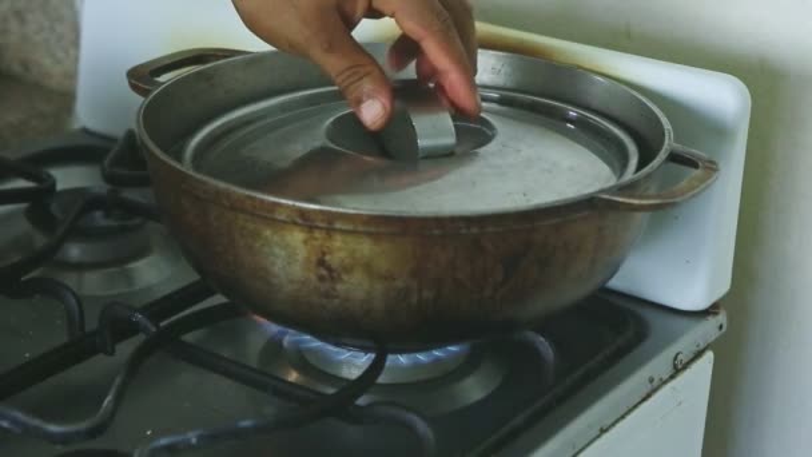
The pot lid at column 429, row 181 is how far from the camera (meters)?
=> 0.964 meters or so.
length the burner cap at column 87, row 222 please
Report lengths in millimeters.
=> Estimated 84 millimeters.
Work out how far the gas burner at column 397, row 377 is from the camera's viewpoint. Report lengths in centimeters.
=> Somewhere near 100.2 centimeters.
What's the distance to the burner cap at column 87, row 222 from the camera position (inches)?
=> The burner cap at column 87, row 222 sits about 46.7 inches away.
